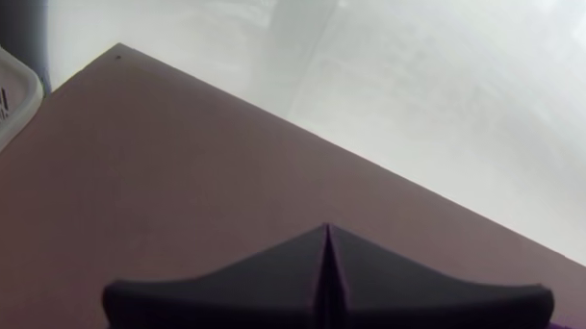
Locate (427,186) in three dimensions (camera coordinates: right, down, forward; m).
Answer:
(0.231, 0.039, 0.539)

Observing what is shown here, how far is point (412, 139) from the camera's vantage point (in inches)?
19.27

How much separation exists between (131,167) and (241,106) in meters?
0.15

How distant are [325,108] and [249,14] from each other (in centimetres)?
18.1

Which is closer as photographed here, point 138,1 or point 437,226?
point 437,226

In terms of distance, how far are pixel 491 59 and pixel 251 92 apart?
36.3 centimetres

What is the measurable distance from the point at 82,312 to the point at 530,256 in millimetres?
520

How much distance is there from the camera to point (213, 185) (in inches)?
11.71

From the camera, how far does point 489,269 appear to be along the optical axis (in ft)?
1.09

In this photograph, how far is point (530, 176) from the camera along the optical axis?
1.508 ft

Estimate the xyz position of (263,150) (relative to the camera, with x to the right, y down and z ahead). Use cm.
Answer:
(-3.1, -1.4, 34.4)

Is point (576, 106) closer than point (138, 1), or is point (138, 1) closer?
point (576, 106)

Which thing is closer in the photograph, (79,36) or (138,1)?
(138,1)

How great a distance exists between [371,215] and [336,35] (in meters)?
0.24

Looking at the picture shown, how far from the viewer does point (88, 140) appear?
278 mm

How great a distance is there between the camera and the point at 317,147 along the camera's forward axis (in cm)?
37.2

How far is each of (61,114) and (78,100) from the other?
28mm

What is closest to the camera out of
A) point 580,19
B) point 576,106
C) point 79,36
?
point 580,19

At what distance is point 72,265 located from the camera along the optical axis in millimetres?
206

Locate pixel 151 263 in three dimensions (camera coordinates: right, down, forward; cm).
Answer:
(-11.1, 7.7, 23.3)

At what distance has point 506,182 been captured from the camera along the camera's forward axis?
0.48 meters

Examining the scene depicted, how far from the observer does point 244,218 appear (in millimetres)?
287

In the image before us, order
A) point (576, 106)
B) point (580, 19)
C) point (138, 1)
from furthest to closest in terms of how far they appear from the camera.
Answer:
point (138, 1) → point (576, 106) → point (580, 19)
